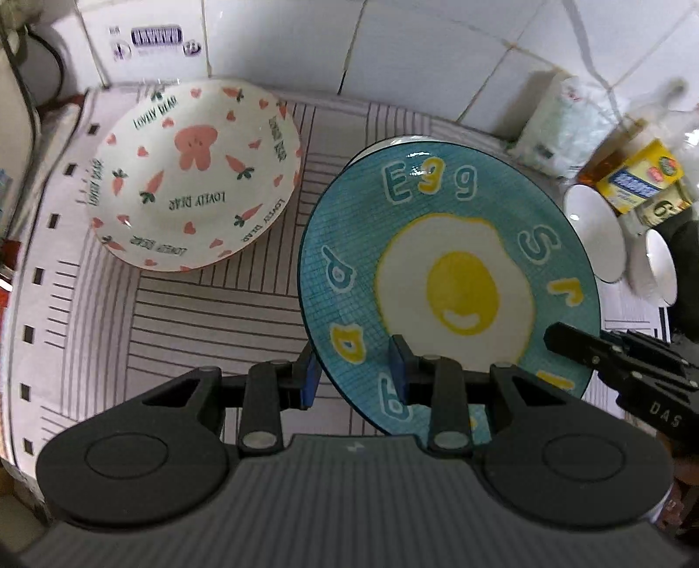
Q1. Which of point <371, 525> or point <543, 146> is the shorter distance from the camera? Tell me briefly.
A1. Point <371, 525>, I think.

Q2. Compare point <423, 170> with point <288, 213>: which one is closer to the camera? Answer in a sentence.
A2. Point <423, 170> is nearer the lens.

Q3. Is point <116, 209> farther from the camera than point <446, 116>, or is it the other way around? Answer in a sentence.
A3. The more distant is point <446, 116>.

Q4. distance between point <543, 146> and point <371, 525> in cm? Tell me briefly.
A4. About 39.7 centimeters.

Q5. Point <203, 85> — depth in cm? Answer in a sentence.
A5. Its depth is about 26.6 centimeters.

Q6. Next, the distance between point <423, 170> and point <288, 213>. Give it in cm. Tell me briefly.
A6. Around 12.7 centimeters.

